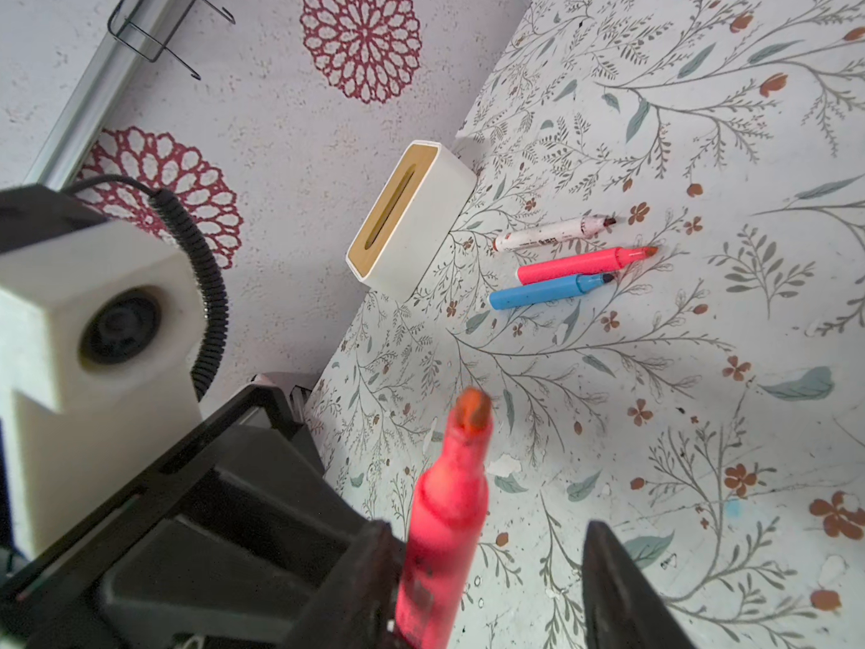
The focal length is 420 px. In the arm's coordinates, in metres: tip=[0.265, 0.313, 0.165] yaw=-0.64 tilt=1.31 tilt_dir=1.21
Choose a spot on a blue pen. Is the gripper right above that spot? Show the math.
Blue pen: at (550, 289)
Spot straight below the gripper: (739, 609)
Gap right in the picture ≈ -0.053 m
Gap up in the picture ≈ 0.192 m
Picture right, in the arm's axes = (cos(yaw), sin(yaw)) = (cos(-0.64), sin(-0.64)) = (0.802, -0.597)
Picture up, in the arm's axes = (-sin(yaw), cos(yaw)) = (0.597, 0.802)
Move = gap right × picture right + gap up × picture up = -0.053 × (0.802, -0.597) + 0.192 × (0.597, 0.802) = (0.072, 0.186) m
Goal = tip + move = (0.265, 0.313) + (0.072, 0.186) = (0.337, 0.499) m
Length of the move = √(0.072² + 0.186²) = 0.199 m
Lined up (within 0.02 m)? 0.199 ≥ 0.02, so no
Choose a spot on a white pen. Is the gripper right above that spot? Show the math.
White pen: at (550, 234)
Spot straight below the gripper: (739, 609)
Gap right in the picture ≈ -0.044 m
Gap up in the picture ≈ 0.242 m
Picture right, in the arm's axes = (cos(yaw), sin(yaw)) = (cos(-0.64), sin(-0.64)) = (0.802, -0.597)
Picture up, in the arm's axes = (-sin(yaw), cos(yaw)) = (0.597, 0.802)
Move = gap right × picture right + gap up × picture up = -0.044 × (0.802, -0.597) + 0.242 × (0.597, 0.802) = (0.109, 0.220) m
Goal = tip + move = (0.265, 0.313) + (0.109, 0.220) = (0.374, 0.533) m
Length of the move = √(0.109² + 0.220²) = 0.246 m
Lined up (within 0.02 m)? 0.246 ≥ 0.02, so no
